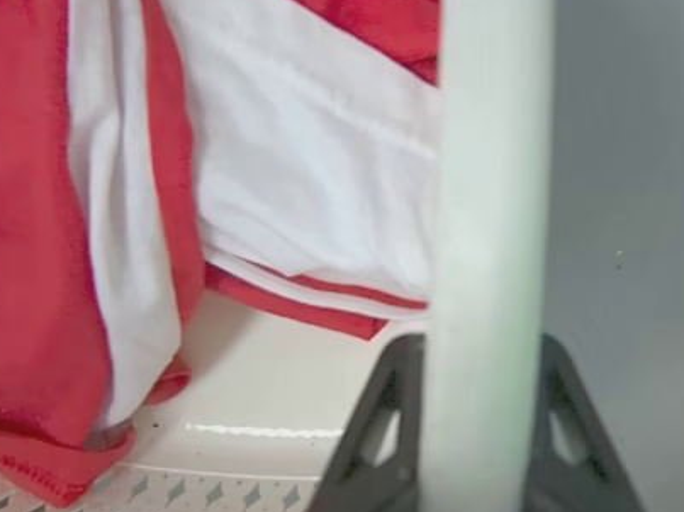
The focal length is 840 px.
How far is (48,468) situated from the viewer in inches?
10.25

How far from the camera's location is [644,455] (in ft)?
1.421

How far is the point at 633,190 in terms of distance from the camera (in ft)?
1.353

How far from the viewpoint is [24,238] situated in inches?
9.18

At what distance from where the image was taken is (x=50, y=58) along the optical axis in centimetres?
21.5

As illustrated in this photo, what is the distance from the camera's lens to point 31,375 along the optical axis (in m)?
0.246

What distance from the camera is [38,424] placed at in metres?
0.261

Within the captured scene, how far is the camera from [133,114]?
22.5 cm

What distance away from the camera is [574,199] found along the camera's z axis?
422 mm
